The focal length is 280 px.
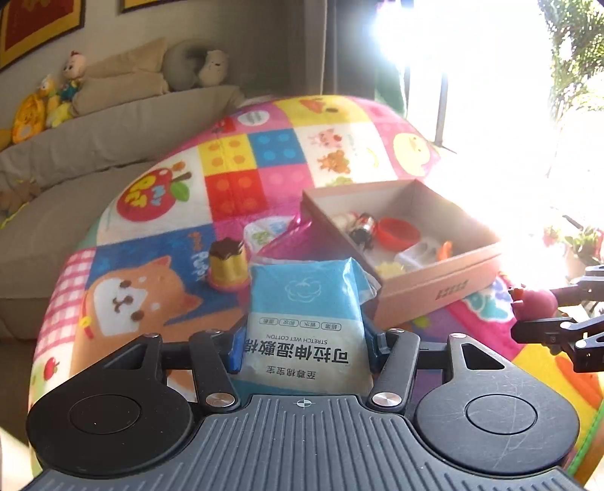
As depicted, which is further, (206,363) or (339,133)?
(339,133)

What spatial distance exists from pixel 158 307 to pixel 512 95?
2500mm

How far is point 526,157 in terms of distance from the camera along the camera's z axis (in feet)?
4.86

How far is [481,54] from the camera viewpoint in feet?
5.39

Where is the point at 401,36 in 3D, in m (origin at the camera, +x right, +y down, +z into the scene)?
(1.074, -2.314, 2.291)

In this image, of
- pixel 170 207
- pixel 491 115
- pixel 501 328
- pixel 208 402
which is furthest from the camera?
pixel 491 115

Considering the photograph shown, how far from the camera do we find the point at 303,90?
89.0cm

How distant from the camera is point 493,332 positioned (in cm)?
24.7

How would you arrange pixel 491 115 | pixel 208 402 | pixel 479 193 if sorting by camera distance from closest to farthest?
1. pixel 208 402
2. pixel 479 193
3. pixel 491 115

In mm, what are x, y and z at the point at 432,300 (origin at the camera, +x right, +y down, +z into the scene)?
(129, 51, 257)

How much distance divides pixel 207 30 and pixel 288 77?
19.99 inches

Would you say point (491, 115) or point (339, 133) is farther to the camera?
point (491, 115)

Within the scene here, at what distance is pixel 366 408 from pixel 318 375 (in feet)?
0.14

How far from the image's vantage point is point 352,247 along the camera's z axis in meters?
0.26

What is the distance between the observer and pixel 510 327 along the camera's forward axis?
0.816ft

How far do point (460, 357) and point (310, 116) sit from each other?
617 millimetres

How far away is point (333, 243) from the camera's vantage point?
29.2 cm

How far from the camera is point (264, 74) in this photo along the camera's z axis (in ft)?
3.93

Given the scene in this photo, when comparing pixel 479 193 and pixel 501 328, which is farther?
pixel 479 193

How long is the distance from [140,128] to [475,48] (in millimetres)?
2646

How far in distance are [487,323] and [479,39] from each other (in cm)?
265.5

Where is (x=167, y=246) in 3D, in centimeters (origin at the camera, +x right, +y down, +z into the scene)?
(-19.7, -0.4, 37.9)

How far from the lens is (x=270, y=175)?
50.4 cm
